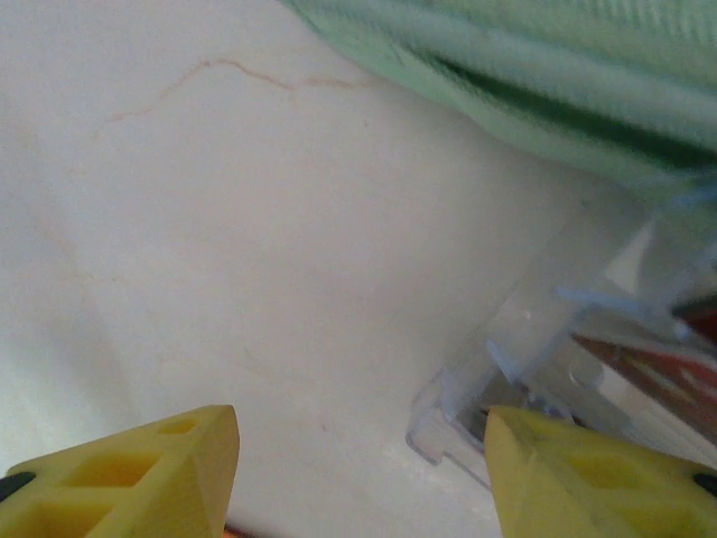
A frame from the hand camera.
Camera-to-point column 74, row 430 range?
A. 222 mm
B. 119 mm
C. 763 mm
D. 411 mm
A. 222 mm

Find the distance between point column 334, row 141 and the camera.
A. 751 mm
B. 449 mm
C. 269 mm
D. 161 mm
D. 161 mm

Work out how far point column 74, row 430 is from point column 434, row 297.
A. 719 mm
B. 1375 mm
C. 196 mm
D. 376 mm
C. 196 mm

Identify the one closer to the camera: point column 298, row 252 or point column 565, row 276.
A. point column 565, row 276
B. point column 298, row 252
A. point column 565, row 276

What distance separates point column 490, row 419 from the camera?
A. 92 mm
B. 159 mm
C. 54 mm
A. 92 mm

